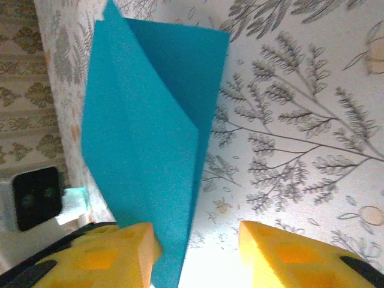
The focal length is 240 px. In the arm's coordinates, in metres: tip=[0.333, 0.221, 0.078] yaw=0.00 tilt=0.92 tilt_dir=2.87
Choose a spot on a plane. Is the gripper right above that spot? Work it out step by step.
Plane: pixel (144, 132)
Going straight down, the gripper lands at: (285, 189)
Gap right in the image: about -0.061 m
Gap up in the image: about 0.032 m
Image right, in the arm's axes = (cos(yaw), sin(yaw)) = (cos(0.00), sin(0.00)) = (1.000, 0.000)
Image up, in the arm's axes = (-sin(yaw), cos(yaw)) = (0.000, 1.000)
Move = gap right * image right + gap up * image up = -0.061 * (1.000, 0.000) + 0.032 * (0.000, 1.000) = (-0.061, 0.032) m
Goal = tip + move = (0.333, 0.221) + (-0.061, 0.032) = (0.272, 0.253) m
Length of the move = sqrt((-0.061)^2 + 0.032^2) = 0.069 m
Lined up (within 0.02 m)? 0.069 >= 0.02, so no
